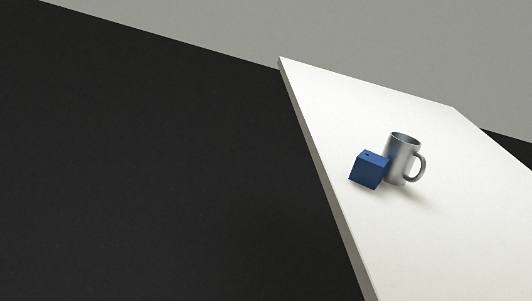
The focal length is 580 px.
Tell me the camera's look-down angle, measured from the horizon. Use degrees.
19

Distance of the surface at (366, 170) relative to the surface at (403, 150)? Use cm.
9.7

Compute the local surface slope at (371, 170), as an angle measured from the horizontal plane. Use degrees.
90

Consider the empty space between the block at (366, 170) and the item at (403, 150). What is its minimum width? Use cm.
0.7

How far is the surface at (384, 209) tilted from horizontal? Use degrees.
0

